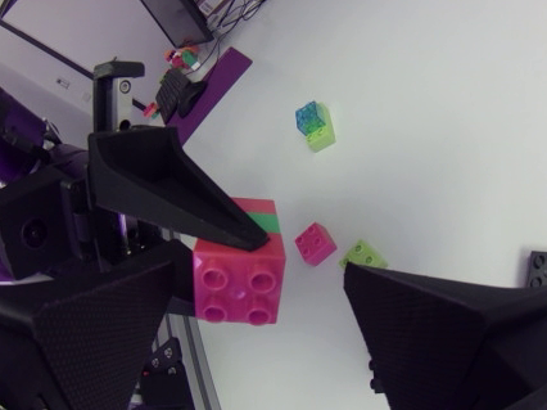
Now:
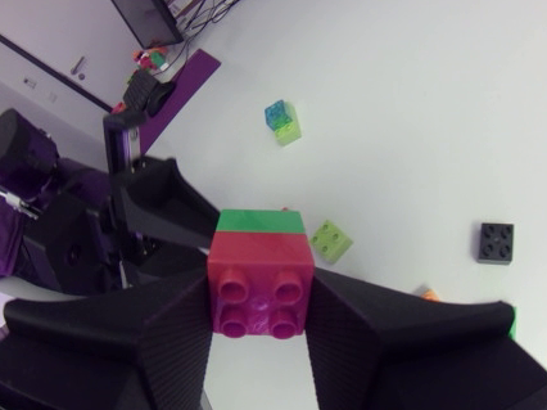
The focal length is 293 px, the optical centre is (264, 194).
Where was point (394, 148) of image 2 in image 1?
[437, 157]
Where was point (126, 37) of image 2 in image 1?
[158, 37]
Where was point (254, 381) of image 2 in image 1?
[273, 404]
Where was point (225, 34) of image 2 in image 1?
[256, 31]
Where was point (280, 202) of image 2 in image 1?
[312, 214]
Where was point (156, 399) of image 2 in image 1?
on the gripper
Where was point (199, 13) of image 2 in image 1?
[231, 10]
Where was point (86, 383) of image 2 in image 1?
on the gripper
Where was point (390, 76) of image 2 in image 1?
[431, 75]
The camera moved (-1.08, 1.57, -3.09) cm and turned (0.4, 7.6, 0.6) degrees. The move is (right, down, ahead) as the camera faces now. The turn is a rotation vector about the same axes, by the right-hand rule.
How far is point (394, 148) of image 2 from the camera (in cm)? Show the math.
Same point in image 1: (437, 157)
Lens distortion: too large to triangulate
Depth by eye ≈ 29.8 cm
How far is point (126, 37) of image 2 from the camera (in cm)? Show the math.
Same point in image 1: (158, 37)
Lens distortion: too large to triangulate
Depth by eye ≈ 197.7 cm
